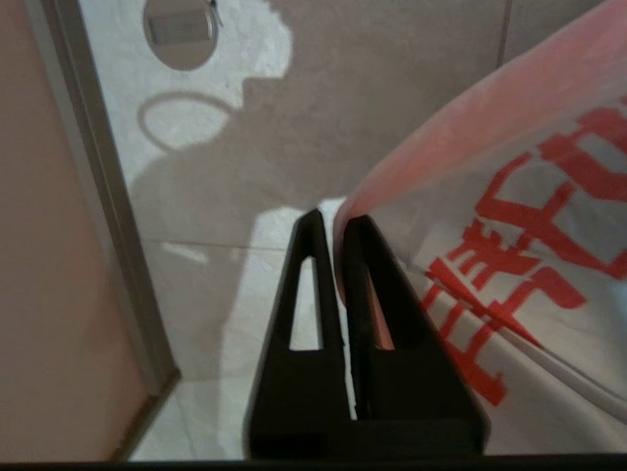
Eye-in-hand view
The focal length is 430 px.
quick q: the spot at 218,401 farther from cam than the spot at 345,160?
yes

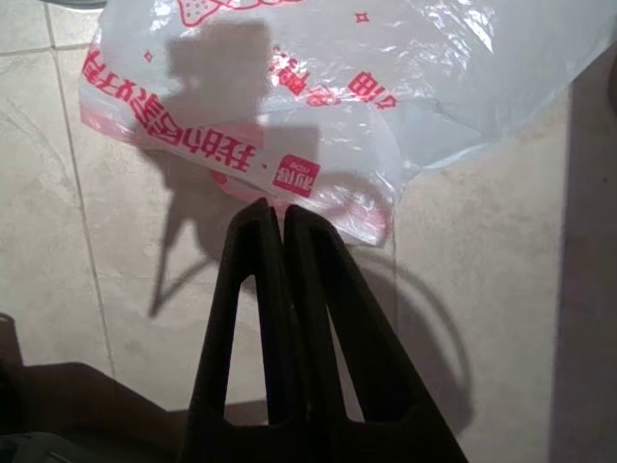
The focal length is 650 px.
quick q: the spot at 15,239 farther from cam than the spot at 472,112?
yes

